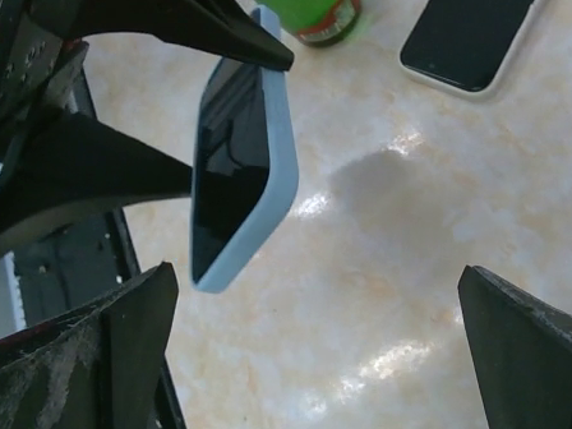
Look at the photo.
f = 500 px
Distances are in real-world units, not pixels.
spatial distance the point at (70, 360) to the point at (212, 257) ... 11 centimetres
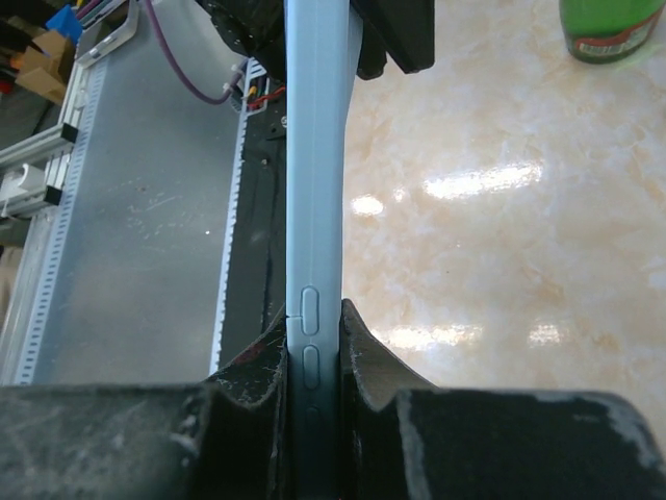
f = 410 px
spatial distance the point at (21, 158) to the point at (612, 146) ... 93 centimetres
